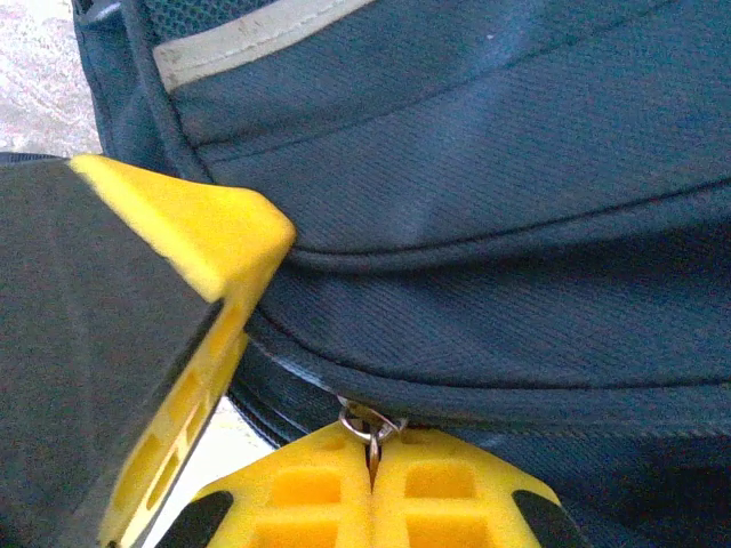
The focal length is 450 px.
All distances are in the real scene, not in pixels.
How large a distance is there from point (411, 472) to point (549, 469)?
0.05m

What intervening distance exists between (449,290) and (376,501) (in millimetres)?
41

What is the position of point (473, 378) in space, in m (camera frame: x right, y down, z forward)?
(0.018, 0.018, 0.077)

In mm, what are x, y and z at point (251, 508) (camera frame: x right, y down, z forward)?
(-16, 32, 60)

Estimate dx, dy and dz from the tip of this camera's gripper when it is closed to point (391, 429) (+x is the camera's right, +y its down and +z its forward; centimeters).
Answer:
(0.3, -0.7, -1.3)

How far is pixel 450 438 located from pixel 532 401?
0.02m

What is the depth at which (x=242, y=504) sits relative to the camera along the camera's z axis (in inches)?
2.40

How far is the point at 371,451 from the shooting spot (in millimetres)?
76

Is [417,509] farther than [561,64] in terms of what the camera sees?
No

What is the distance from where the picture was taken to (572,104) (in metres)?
0.08

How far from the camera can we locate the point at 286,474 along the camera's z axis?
0.07 meters

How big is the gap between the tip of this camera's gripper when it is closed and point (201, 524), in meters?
0.04

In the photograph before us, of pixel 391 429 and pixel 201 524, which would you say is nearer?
pixel 201 524

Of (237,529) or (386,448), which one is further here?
(386,448)

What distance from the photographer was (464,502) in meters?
0.06

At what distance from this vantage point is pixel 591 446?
0.339 ft

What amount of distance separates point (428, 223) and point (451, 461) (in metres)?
0.04

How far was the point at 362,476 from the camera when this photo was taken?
0.07m

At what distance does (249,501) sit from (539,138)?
0.08m

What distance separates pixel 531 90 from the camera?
8.3 cm

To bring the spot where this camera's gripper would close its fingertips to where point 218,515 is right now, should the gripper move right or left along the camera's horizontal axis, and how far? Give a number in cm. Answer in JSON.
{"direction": "left", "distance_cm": 2.1}

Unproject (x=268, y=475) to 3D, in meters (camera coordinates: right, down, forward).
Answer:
(-0.015, 0.031, 0.069)

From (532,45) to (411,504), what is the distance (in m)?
0.08

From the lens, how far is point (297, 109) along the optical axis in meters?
0.11
